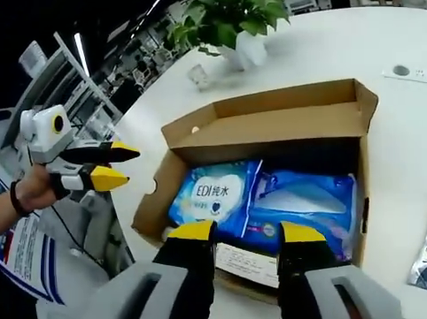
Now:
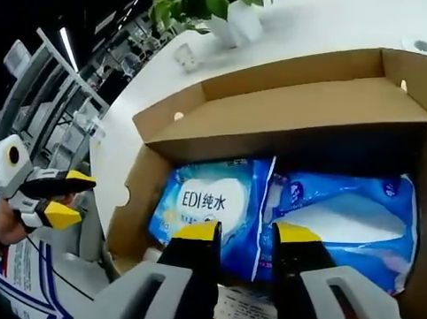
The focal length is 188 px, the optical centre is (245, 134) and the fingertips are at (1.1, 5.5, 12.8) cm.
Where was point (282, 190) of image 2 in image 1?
[267, 183]
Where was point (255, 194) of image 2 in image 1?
[247, 184]
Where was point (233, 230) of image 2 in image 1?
[232, 209]
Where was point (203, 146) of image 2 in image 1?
[214, 152]
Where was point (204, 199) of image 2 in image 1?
[213, 189]
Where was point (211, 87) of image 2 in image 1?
[221, 107]
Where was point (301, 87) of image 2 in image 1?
[290, 110]
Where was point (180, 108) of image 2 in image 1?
[196, 123]
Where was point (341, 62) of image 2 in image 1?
[322, 90]
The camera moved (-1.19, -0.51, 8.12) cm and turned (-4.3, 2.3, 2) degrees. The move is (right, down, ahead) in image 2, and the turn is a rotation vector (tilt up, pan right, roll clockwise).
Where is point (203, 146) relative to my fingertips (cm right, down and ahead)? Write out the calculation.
Same point in image 1: (214, 152)
Lens distortion: small
Without the rotation = (214, 152) rotated by (4.3, -2.3, -2) degrees = (207, 139)
Shift in y = 139 - 146 = -7 px, too small to triangulate
Depth ~ 18.1 cm
Right of the camera ~ -4.2 cm
Down from the camera ~ 1.1 cm
From the fingertips = (right, down, depth) - fingertips = (-4.2, 1.1, 18.1) - (1.1, 5.5, 12.8) = (-5.3, -4.4, 5.3) cm
If I closed now, would that point be between the fingertips? no
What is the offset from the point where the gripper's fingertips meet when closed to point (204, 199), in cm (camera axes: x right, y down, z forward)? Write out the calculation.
Same point in image 1: (213, 189)
Lens distortion: small
Without the rotation = (213, 189) rotated by (4.3, -2.3, -2) degrees = (208, 176)
Shift in y = 176 - 199 = -23 px
Pixels from centre = 176 - 134 = 42 px
Depth = (focal length * move down - pixels from centre * move ahead) / shift = (188 * (-0.51) - 42 * 8.12) / (-23) = (-95.88 - 341.04) / (-23) = -436.92 / (-23) = 19.0 cm
Right of the camera ~ -4.5 cm
Down from the camera ~ 6.9 cm
From the fingertips = (right, down, depth) - fingertips = (-4.5, 6.9, 19.0) - (1.1, 5.5, 12.8) = (-5.6, 1.4, 6.2) cm
If I closed now, would that point be between the fingertips? no
